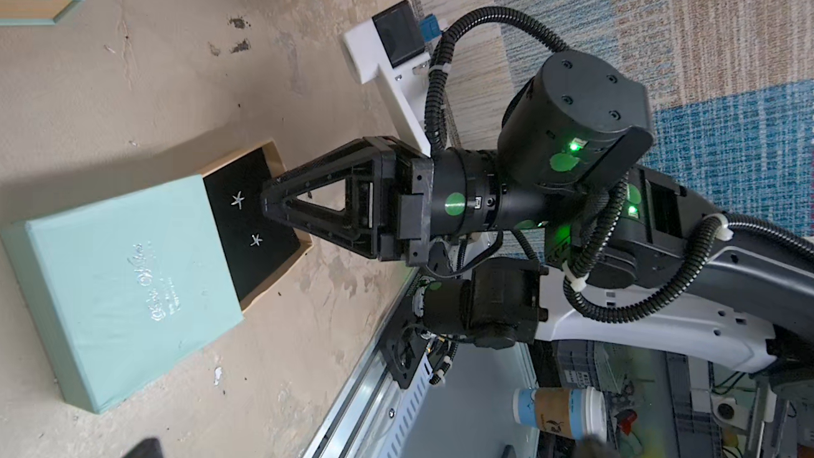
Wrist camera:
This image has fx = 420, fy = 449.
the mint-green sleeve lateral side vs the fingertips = left
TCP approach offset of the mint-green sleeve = 11cm
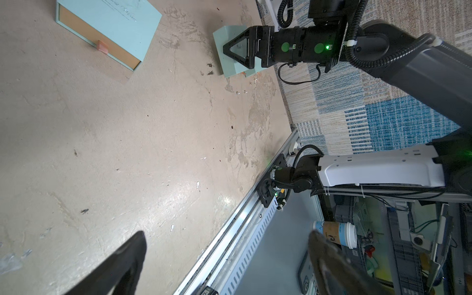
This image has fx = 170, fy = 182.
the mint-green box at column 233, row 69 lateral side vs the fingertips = right
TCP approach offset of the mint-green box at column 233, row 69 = 34cm
